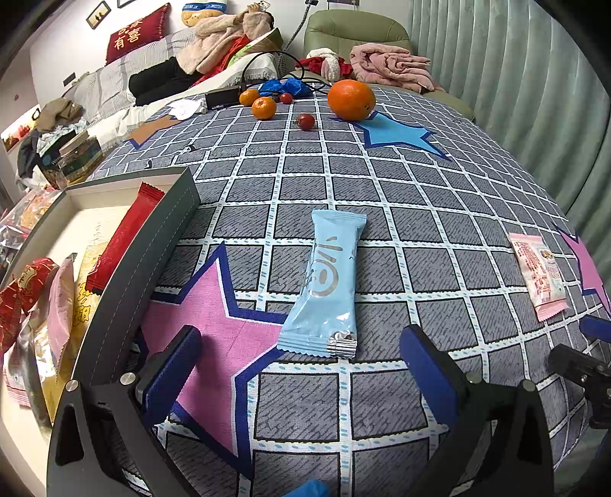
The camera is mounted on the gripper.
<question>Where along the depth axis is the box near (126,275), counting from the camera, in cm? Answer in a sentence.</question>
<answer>In camera coordinates, the box near (126,275) has a depth of 10 cm.</answer>
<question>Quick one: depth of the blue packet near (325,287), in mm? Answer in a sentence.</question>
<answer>The blue packet near (325,287) sits 114 mm from the camera.</answer>
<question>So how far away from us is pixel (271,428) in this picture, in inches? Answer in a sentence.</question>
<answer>From the viewpoint of this photo, pixel (271,428) is 3 in away.</answer>
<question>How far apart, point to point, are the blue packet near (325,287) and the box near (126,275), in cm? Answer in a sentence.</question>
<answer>The box near (126,275) lies at a distance from the blue packet near (325,287) of about 10 cm.</answer>
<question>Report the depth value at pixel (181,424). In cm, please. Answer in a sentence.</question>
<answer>Pixel (181,424) has a depth from the camera of 8 cm.</answer>
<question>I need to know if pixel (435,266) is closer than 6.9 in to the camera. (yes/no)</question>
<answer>yes</answer>
